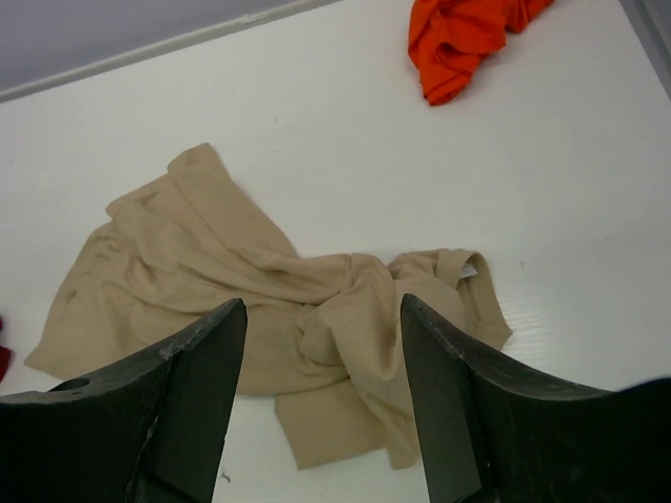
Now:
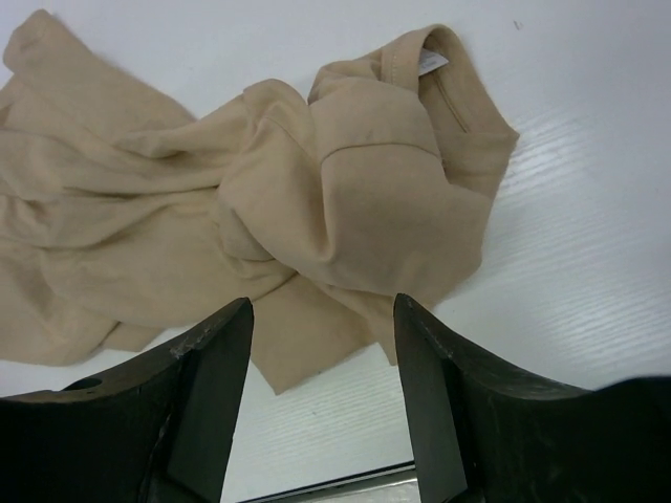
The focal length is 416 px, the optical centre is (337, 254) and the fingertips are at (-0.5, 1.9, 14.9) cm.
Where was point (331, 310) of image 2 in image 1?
[359, 414]
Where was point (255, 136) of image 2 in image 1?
[354, 286]
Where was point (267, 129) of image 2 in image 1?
[363, 284]
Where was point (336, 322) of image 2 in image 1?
[360, 423]
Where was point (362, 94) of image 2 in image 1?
[428, 286]
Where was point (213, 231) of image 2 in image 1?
[294, 332]
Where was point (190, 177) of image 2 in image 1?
[285, 291]
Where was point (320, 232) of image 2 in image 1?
[385, 360]
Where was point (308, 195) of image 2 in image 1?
[379, 333]
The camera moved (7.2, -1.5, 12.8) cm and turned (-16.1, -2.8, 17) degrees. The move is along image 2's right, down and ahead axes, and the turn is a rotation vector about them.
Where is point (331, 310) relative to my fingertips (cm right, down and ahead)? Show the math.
Same point in image 1: (359, 414)
Lens distortion: small
Without the rotation = (359, 414) rotated by (16.1, 2.8, -17) degrees = (404, 277)
Disparity in x = 404 - 331 = 73 px
Pixels from centre = 404 - 337 = 67 px
Depth = (focal length * move right - pixels from centre * move ahead) / disparity = (416 * 7.2 - 67 * 12.8) / 73 = (2995.2 - 857.6) / 73 = 2137.6 / 73 = 29.3 cm
Right of the camera = (x - centre x) * depth / focal length = (331 - 337) * 29.3 / 416 = -0.4 cm
Down from the camera = (y - centre y) * depth / focal length = (310 - 254) * 29.3 / 416 = 3.9 cm
From the fingertips = (right, down, depth) - fingertips = (-0.4, 3.9, 29.3) - (-0.5, 1.9, 14.9) = (0.1, 2.0, 14.4) cm
Between the fingers? no
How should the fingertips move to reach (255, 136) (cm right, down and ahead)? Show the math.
Same point in image 1: (354, 286)
Lens distortion: small
Without the rotation = (354, 286) rotated by (16.1, 2.8, -17) degrees = (366, 160)
Disparity in x = 366 - 255 = 111 px
Pixels from centre = 366 - 337 = 29 px
Depth = (focal length * move right - pixels from centre * move ahead) / disparity = (416 * 7.2 - 29 * 12.8) / 111 = (2995.2 - 371.2) / 111 = 2624 / 111 = 23.6 cm
Right of the camera = (x - centre x) * depth / focal length = (255 - 337) * 23.6 / 416 = -4.7 cm
Down from the camera = (y - centre y) * depth / focal length = (136 - 254) * 23.6 / 416 = -6.7 cm
From the fingertips = (right, down, depth) - fingertips = (-4.7, -6.7, 23.6) - (-0.5, 1.9, 14.9) = (-4.2, -8.6, 8.7) cm
Between the fingers? no
